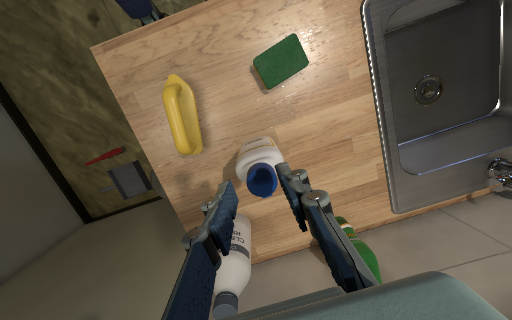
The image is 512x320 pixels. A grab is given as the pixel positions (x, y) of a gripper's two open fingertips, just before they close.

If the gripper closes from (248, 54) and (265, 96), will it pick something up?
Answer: No

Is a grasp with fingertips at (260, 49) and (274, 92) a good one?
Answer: Yes

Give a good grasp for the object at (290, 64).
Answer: [[268, 43], [289, 84]]

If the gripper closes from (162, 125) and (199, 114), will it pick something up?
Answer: Yes

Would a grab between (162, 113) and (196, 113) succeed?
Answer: Yes

